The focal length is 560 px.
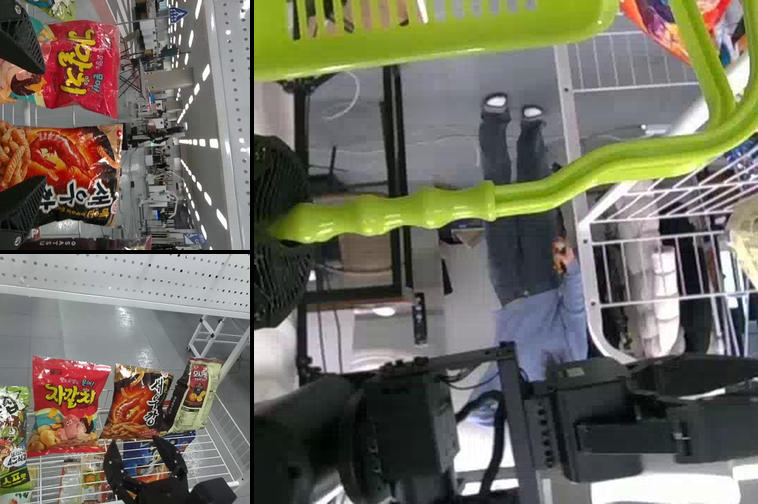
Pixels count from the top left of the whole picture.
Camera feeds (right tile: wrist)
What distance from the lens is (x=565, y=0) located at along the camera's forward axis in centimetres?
26.1

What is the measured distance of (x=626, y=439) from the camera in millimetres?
287

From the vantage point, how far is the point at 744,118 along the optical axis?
152 millimetres

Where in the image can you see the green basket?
(405,33)

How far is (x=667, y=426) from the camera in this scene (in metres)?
0.276

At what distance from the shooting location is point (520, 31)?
0.870 feet

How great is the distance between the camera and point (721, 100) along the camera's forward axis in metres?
0.163

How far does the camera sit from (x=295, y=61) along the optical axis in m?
0.270

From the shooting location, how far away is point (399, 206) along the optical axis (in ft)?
0.582

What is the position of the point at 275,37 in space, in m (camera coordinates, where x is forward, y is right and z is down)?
(0.271, -0.116, -0.108)
